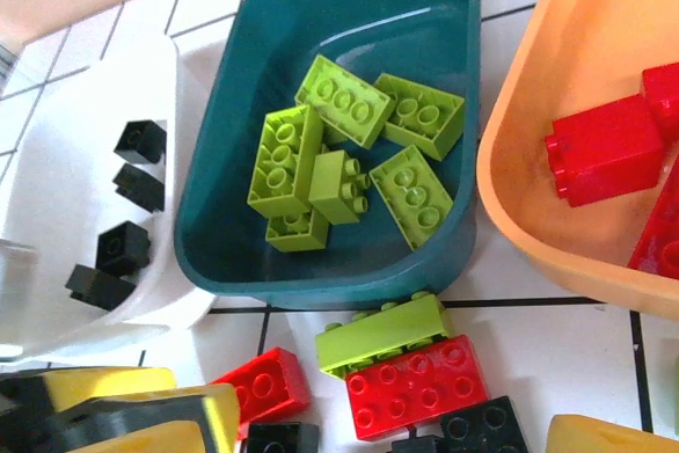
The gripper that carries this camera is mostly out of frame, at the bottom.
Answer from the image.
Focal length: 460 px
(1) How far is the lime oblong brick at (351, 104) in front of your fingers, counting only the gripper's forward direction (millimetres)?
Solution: 225 millimetres or so.
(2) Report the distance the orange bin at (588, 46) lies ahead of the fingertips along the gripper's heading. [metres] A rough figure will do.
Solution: Approximately 0.21 metres.
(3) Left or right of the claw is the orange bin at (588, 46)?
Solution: Looks like right.
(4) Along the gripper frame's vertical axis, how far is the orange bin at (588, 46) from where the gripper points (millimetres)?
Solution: Move 73 millimetres up.
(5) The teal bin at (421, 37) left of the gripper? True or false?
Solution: False.
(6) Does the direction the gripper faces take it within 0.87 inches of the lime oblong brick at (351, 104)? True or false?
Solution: False.
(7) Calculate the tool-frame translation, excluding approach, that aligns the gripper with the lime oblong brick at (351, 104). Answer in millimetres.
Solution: It's 9 millimetres left and 41 millimetres up.
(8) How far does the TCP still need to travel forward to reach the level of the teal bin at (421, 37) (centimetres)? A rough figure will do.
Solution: About 29 centimetres along the axis.
